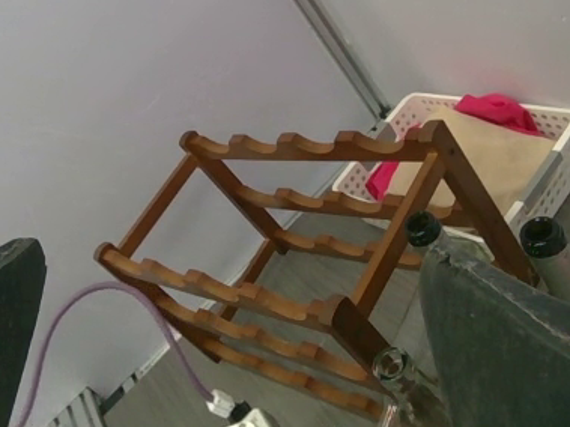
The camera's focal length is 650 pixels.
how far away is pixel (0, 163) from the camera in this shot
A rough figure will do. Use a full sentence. The distance from the camera to pixel (0, 163) is 94cm.
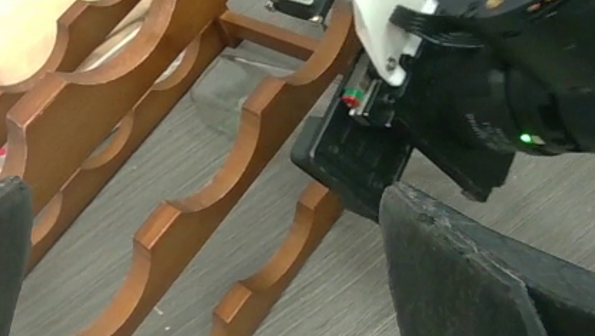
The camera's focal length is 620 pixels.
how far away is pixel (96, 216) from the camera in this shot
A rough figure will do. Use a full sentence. The distance from the camera to pixel (96, 216) is 54cm.
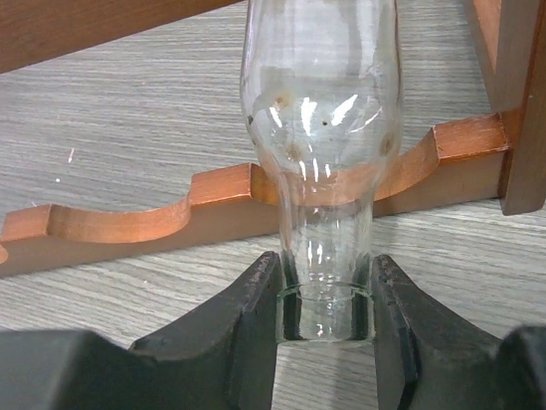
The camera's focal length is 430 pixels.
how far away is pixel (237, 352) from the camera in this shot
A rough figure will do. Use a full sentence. The distance from the camera to pixel (237, 352) is 8cm.
